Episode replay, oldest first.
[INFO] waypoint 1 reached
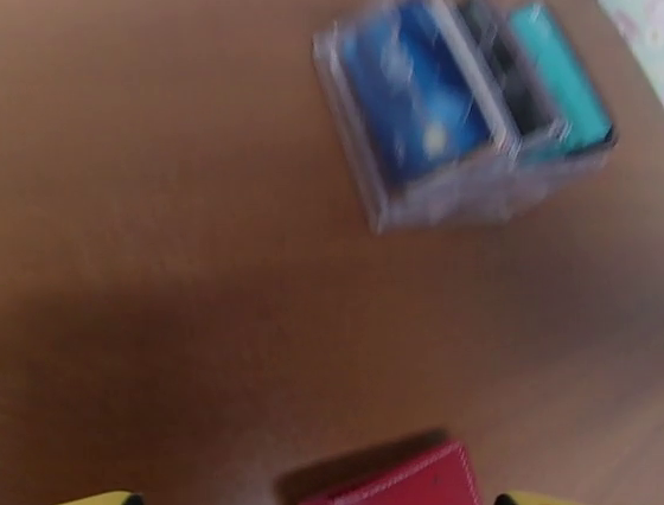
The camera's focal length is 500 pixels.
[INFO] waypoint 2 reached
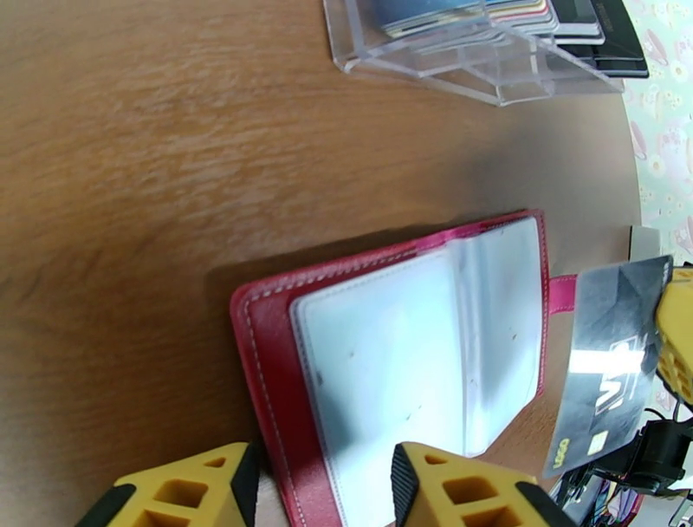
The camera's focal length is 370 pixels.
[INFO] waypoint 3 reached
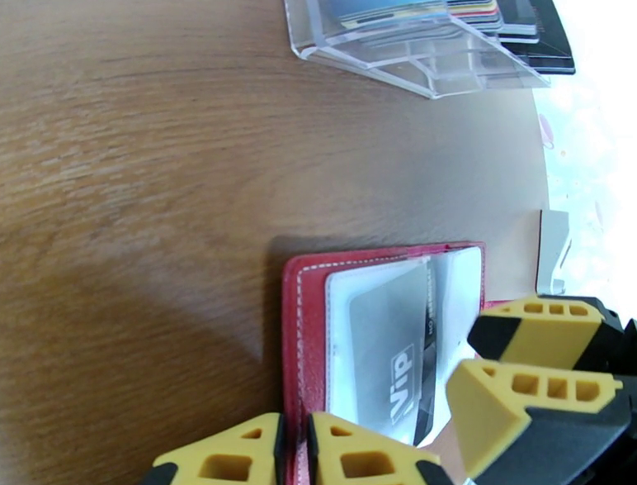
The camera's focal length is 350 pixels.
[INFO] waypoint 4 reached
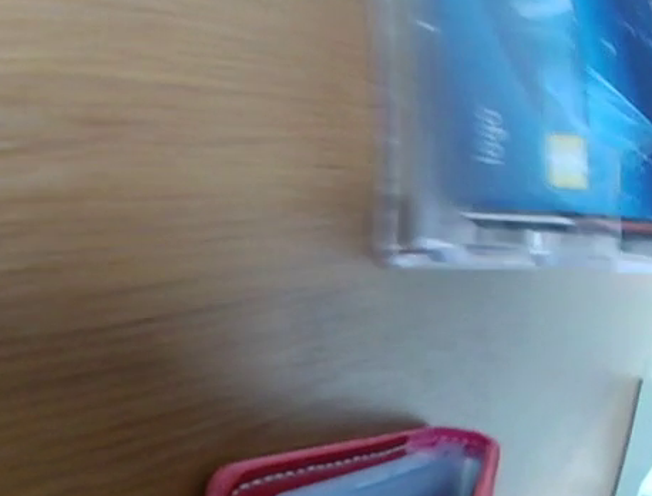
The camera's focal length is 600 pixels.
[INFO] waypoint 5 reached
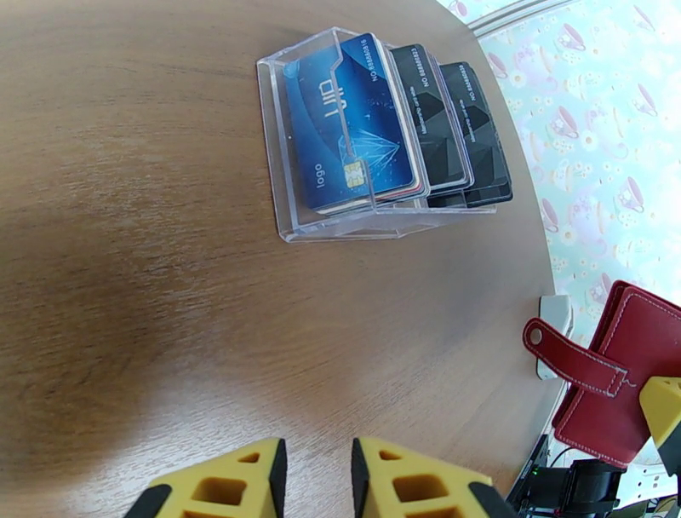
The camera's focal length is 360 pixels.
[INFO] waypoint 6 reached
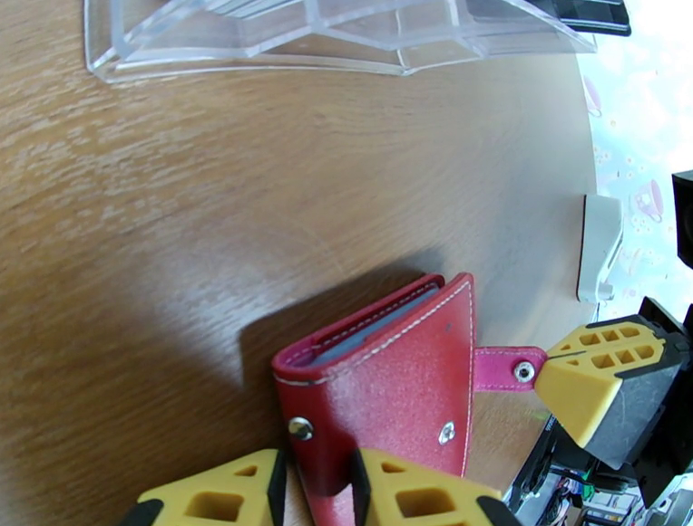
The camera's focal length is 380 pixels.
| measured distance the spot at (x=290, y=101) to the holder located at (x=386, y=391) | 2.9 inches |
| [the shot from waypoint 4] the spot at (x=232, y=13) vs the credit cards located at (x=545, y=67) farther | the credit cards located at (x=545, y=67) |
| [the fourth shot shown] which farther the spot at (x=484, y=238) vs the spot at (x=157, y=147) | the spot at (x=484, y=238) |
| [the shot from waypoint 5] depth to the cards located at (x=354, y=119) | 6.2 inches |
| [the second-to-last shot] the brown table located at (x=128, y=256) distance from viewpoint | 4.7 inches |
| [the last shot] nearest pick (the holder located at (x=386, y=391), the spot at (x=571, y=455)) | the holder located at (x=386, y=391) |
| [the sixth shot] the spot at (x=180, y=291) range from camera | 2.7 inches |
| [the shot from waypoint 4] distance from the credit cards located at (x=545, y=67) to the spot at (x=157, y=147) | 3.3 inches |
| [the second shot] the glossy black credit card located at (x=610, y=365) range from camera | 3.8 inches |
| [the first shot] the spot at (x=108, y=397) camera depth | 5.6 inches |
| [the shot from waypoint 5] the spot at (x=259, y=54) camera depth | 6.9 inches |
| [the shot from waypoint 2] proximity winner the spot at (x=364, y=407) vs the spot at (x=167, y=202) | the spot at (x=167, y=202) |
